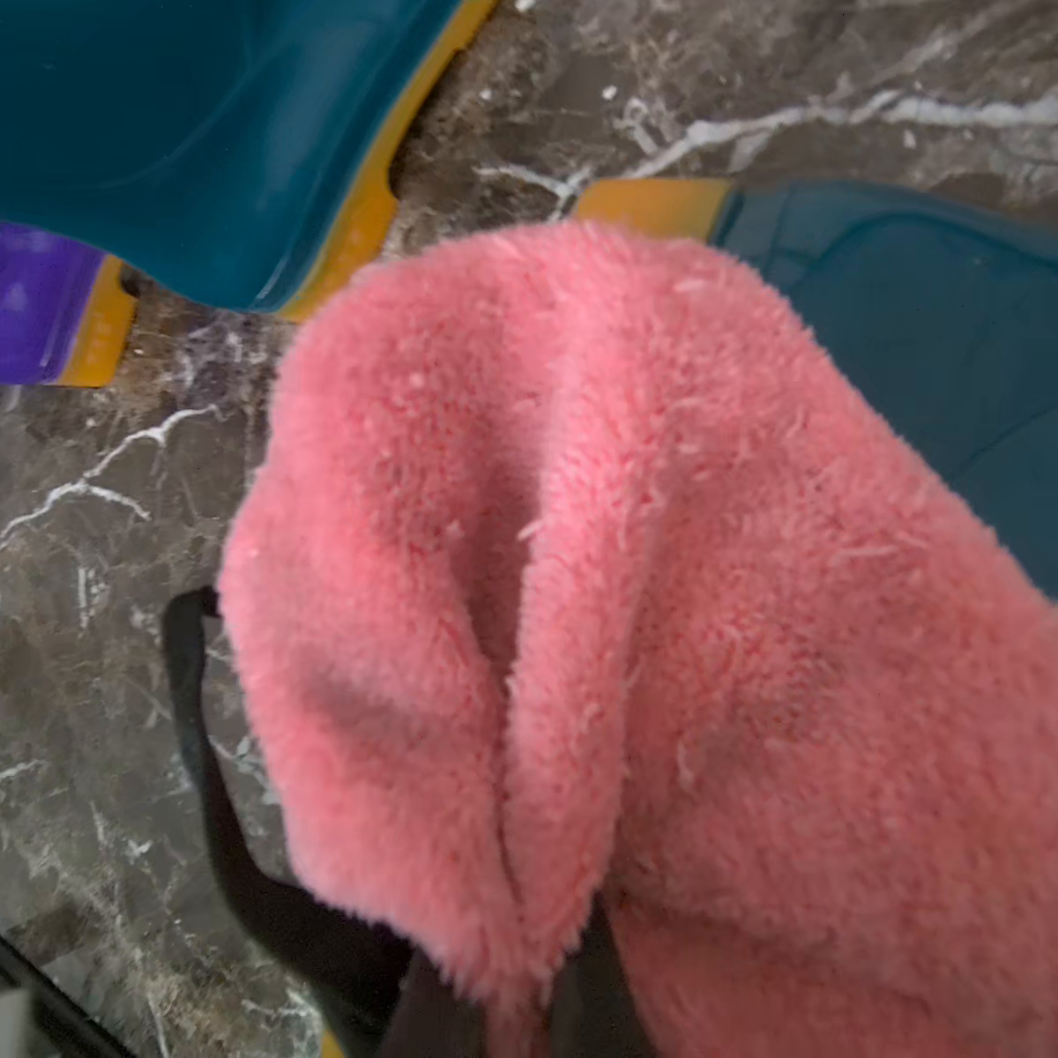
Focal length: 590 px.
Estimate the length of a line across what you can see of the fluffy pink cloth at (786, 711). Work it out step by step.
Physical span ≈ 8.5 cm
Edge pixels: (472, 993), (989, 531)
Apparent span = √((989 - 472)² + (993 - 531)²) = 693 px
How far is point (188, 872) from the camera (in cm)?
31.6
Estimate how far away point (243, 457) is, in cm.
30.3
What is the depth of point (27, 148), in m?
0.17
